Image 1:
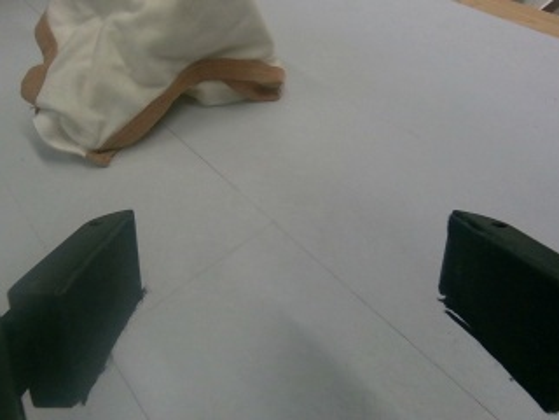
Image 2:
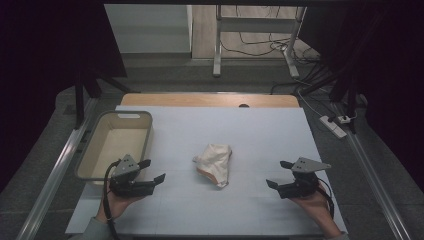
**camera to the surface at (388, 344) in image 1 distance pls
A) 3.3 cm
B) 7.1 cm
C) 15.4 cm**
C)

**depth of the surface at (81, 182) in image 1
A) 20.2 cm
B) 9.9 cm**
A)

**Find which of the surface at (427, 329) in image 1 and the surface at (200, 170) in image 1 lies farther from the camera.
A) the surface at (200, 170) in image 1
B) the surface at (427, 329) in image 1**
A)

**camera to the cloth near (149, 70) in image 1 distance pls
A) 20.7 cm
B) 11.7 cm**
A)

